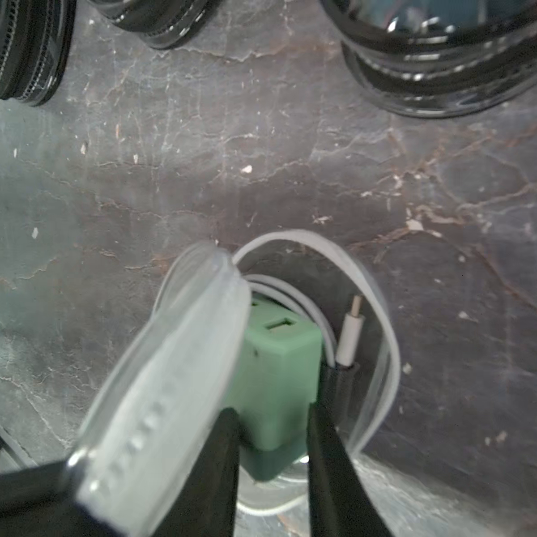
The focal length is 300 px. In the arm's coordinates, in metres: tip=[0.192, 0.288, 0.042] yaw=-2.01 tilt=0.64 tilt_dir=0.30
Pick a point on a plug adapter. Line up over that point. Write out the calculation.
Plug adapter: pixel (277, 368)
Spot straight below the gripper: (271, 431)
Error right in the image ≈ 0.005 m
Error up in the image ≈ 0.021 m
Image right, in the arm's axes = (cos(yaw), sin(yaw)) = (cos(-2.01), sin(-2.01)) = (-0.425, -0.905)
Image up, in the arm's axes = (-sin(yaw), cos(yaw)) = (0.905, -0.425)
Move = error right × image right + error up × image up = 0.005 × (-0.425, -0.905) + 0.021 × (0.905, -0.425) = (0.017, -0.013) m
New position = tip + move = (0.192, 0.288) + (0.017, -0.013) = (0.209, 0.275) m
Distance to move = √(0.017² + (-0.013)²) = 0.021 m
Lined up before the move (within 0.02 m)? 0.021 ≥ 0.02, so no
